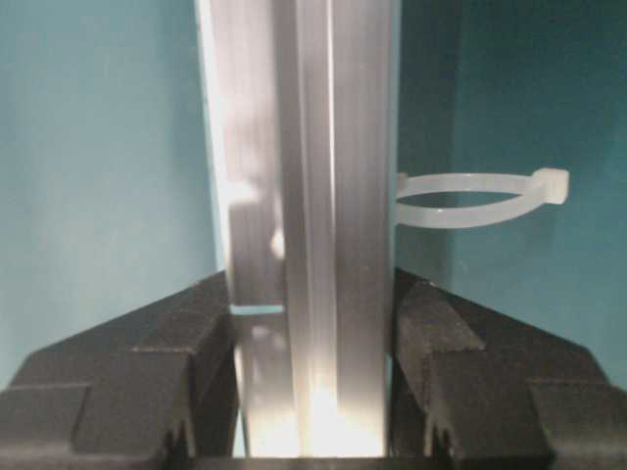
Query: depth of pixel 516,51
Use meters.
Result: 0.174
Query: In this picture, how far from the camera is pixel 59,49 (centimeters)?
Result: 17.4
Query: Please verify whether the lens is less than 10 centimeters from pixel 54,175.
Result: No
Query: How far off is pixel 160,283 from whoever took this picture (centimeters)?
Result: 20.9
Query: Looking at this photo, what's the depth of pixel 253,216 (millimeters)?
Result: 108
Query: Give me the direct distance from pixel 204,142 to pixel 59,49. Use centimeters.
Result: 4.6
